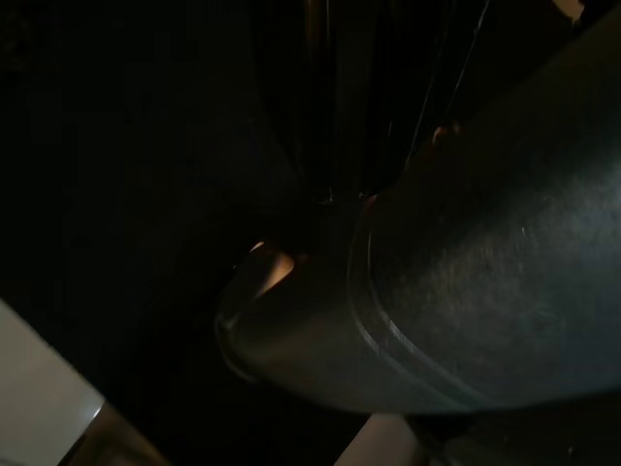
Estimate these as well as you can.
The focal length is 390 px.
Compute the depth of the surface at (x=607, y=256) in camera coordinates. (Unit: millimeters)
74 mm, roughly.
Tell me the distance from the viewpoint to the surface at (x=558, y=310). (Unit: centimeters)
Roughly 11.2 cm from the viewpoint.
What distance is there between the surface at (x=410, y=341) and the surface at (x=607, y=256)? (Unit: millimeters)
Somewhere around 56 mm.
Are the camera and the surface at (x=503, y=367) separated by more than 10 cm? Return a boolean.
true
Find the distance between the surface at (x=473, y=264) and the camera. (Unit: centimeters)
Depth: 11.9 cm.
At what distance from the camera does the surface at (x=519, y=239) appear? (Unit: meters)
I'd estimate 0.107 m.
